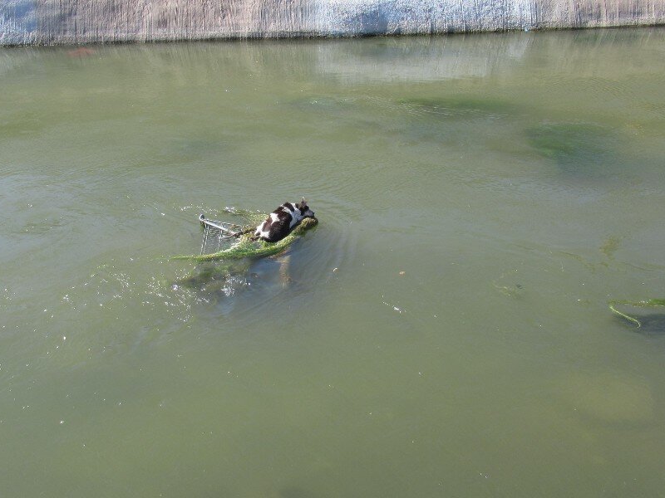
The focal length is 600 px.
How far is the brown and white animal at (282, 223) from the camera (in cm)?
397.1
